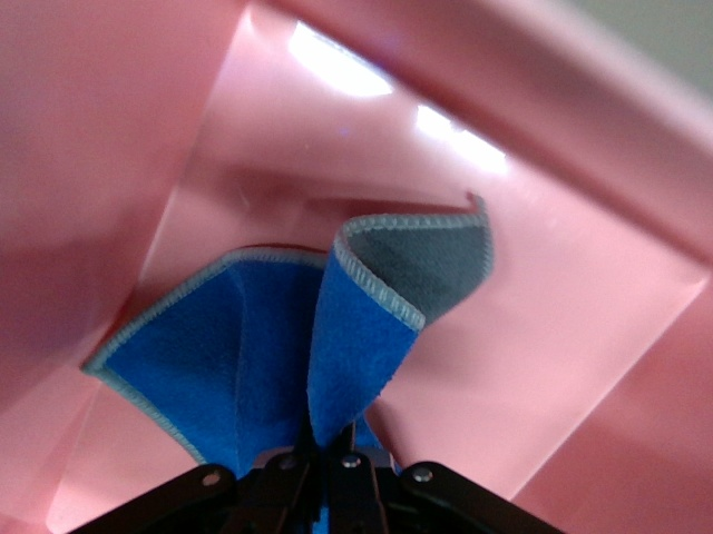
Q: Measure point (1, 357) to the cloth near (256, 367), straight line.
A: 7.8 cm.
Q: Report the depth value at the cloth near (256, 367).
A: 16.7 cm.
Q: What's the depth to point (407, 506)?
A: 10.6 cm.
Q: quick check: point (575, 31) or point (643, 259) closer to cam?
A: Point (575, 31).
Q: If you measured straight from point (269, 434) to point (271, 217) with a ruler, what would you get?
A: 8.4 cm.
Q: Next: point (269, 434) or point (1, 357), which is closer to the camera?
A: Point (1, 357).
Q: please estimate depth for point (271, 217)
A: 17.7 cm.
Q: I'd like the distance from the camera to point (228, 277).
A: 17.9 cm.
